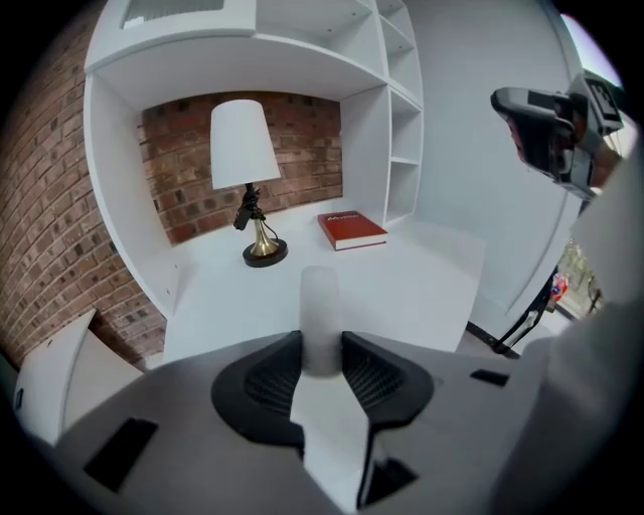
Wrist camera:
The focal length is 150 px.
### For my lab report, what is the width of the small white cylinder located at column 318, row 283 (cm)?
3.0

